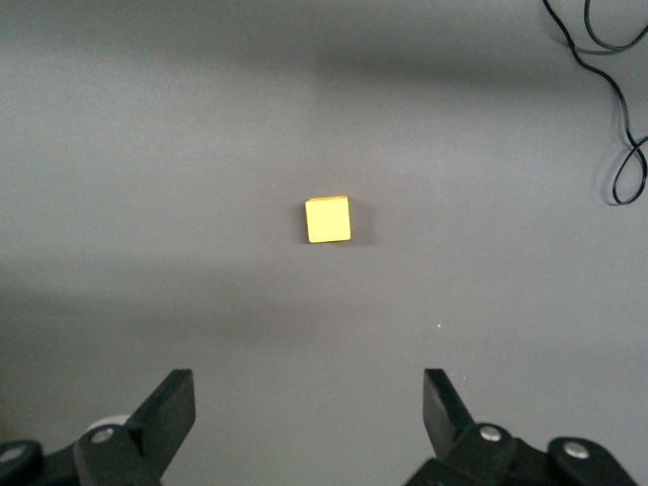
Need depth of the block at pixel <328, 220> from the camera. Measure in cm. Tell me briefly. Answer: It's 46.5 centimeters away.
distance camera the spot at pixel <475, 272>
Measure in cm. Tell me briefly. Answer: About 51.8 centimeters.
What distance is the spot at pixel <3, 349> from the camera at (cm)? Tell me briefly. Answer: 57.0 centimeters, roughly.
